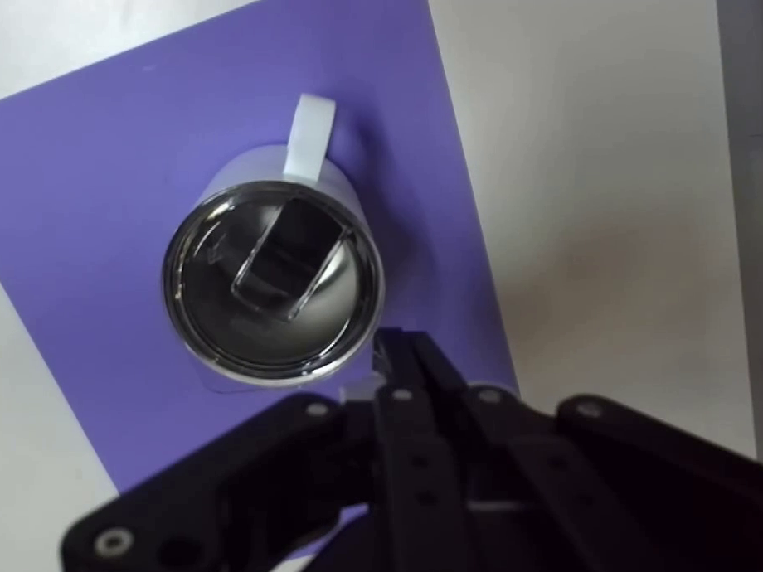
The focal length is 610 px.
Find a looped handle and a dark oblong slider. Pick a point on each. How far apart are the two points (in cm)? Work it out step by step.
Looped handle: pixel (311, 138), depth ~ 23.1 cm
Dark oblong slider: pixel (295, 248), depth ~ 23.5 cm
Offset in the image plane ~ 4.2 cm
Depth offset = 23.5 - 23.1 = 0.4 cm
Total distance = sqrt(offset in the image plane**2 + depth offset**2) = sqrt(4.2**2 + 0.4**2) = 4.2 cm
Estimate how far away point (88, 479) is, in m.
0.40
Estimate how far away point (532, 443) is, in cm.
10.2
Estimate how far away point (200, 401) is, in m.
0.37
